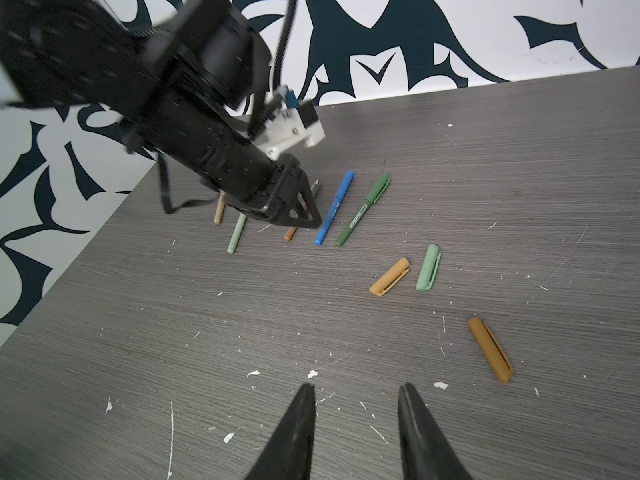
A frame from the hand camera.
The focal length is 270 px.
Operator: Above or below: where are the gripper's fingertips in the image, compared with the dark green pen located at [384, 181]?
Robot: The gripper's fingertips appear below the dark green pen located at [384, 181] in the image.
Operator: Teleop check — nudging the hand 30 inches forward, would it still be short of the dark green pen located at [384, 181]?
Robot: No.
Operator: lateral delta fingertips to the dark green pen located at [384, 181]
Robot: Estimate: 5 centimetres right.
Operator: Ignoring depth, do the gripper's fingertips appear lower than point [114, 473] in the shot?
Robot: No.
